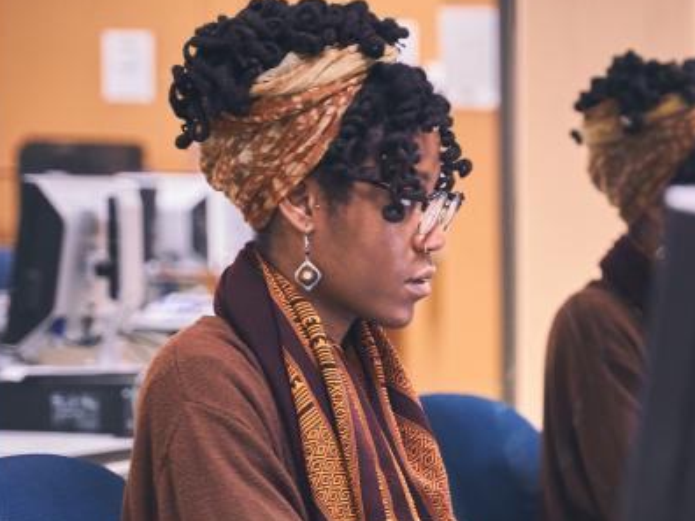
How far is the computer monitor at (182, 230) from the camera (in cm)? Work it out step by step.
Edge pixels: (130, 177), (250, 237)
Physical size ~ 29.9 cm
Size in the image = sqrt((250 - 130)**2 + (237 - 177)**2) = 134 px
Focal length ~ 3050 px
Depth = focal length * physical size / size in the image = 3050 * 29.9 / 134 = 680.6 cm
